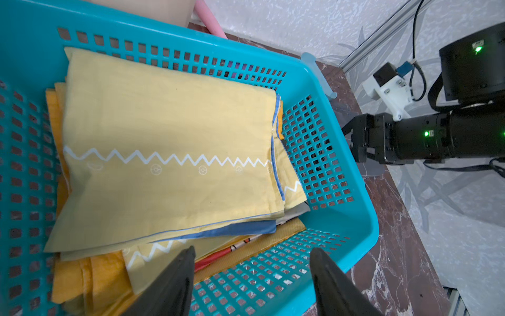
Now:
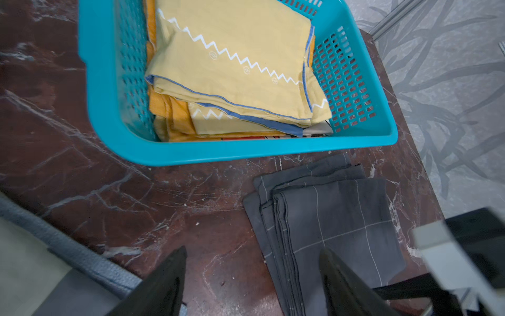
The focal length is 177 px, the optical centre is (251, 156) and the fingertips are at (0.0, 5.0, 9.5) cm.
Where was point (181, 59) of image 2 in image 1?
[105, 200]
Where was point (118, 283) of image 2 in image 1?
out of view
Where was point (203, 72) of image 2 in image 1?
[142, 200]
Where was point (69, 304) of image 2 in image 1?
out of view
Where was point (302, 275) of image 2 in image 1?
out of view
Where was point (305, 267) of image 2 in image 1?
out of view
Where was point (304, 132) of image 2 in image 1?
[277, 222]
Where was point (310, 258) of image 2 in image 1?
out of view
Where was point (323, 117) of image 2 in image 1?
[297, 201]
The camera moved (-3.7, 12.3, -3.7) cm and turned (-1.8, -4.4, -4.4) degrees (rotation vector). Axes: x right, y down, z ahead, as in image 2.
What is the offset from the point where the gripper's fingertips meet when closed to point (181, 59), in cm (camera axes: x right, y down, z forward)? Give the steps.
Match in image 1: (105, 200)
Lens distortion: small
Corrected for the turn = (105, 200) rotated by (1.8, 4.4, 4.4) degrees = (125, 182)
Shift in y = 182 - 59 = 123 px
Pixels from centre = 182 - 156 = 26 px
Depth = (focal length · move down - pixels from centre · move ahead) / shift = (177 · 12.3 - 26 · (-3.7)) / 123 = (2177.1 - (-96.2)) / 123 = 2273.3 / 123 = 18.5 cm
Right of the camera ≈ -7.3 cm
Down from the camera ≈ -9.6 cm
From the fingertips = (right, down, depth) - fingertips = (-7.3, -9.6, 18.5) - (0.0, 5.0, 9.5) = (-7.3, -14.6, 9.0) cm
Between the fingers? no
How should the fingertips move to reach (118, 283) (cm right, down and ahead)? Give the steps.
Match in image 1: out of view, so can't triangulate
Depth ≈ 15.0 cm
Right of the camera ≈ -11.3 cm
Down from the camera ≈ 10.1 cm
From the fingertips = (right, down, depth) - fingertips = (-11.3, 10.1, 15.0) - (0.0, 5.0, 9.5) = (-11.3, 5.1, 5.5) cm
Between the fingers? no
